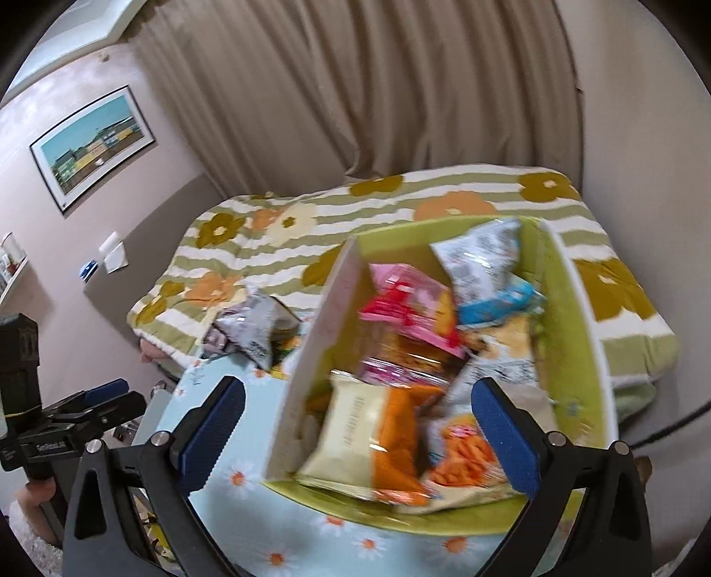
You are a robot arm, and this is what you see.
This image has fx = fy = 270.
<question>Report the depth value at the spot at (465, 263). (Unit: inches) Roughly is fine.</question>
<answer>11 inches</answer>
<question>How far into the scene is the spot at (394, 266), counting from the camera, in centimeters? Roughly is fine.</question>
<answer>31 centimeters</answer>
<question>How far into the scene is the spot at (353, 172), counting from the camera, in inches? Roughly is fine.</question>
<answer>52 inches</answer>
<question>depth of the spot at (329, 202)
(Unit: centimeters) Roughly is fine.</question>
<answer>118 centimeters</answer>
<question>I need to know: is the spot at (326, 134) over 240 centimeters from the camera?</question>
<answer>Nope</answer>
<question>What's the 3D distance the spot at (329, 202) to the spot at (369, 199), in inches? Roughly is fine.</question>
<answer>8 inches</answer>
